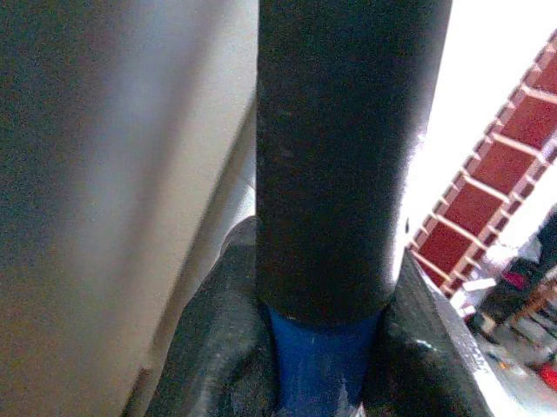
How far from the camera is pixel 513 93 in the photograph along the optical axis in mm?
340

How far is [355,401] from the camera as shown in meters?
0.068

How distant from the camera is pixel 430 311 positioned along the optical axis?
6.1cm

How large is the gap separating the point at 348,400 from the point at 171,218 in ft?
1.579

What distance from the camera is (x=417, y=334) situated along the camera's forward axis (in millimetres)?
57

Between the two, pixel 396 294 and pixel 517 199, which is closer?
pixel 396 294

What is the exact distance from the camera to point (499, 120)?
1.134 ft

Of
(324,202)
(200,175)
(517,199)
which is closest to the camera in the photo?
(324,202)

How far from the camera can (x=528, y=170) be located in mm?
307

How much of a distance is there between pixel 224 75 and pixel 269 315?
43.5 cm

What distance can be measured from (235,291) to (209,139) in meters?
0.445

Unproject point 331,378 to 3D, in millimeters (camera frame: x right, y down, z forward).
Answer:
(10, 31, 63)

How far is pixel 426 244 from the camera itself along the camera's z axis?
37.5cm

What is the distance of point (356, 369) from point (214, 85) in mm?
436

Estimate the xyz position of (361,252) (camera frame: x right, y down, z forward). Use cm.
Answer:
(1.3, 0.7, 5.4)

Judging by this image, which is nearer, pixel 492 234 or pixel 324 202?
pixel 324 202

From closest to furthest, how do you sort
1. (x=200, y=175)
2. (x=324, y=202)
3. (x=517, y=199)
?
1. (x=324, y=202)
2. (x=517, y=199)
3. (x=200, y=175)

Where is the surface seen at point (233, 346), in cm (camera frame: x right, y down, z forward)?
(-0.7, 2.2, 5.5)

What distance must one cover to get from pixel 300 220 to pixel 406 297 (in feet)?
0.086

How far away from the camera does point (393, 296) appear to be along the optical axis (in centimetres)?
6.4

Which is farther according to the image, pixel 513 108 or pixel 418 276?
pixel 513 108

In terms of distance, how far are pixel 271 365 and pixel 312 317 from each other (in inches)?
0.52

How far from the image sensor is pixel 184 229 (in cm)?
54.2
